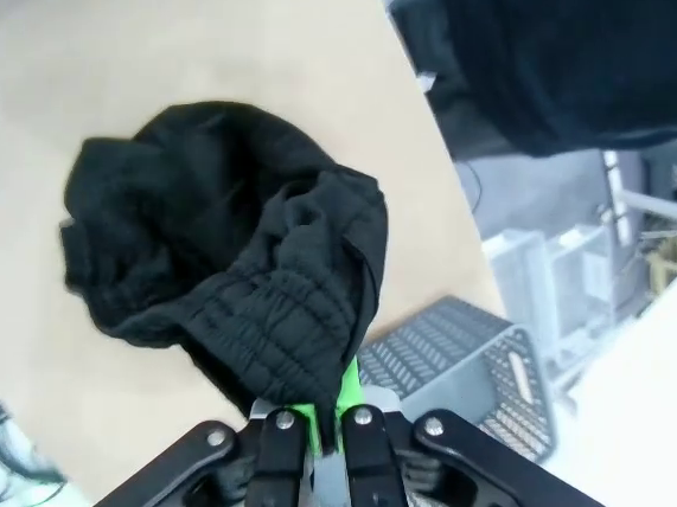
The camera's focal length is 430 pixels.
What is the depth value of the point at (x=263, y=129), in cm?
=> About 34.6 cm
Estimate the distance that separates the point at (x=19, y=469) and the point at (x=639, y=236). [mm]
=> About 2468 mm
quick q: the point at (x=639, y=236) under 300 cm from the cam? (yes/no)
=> Yes
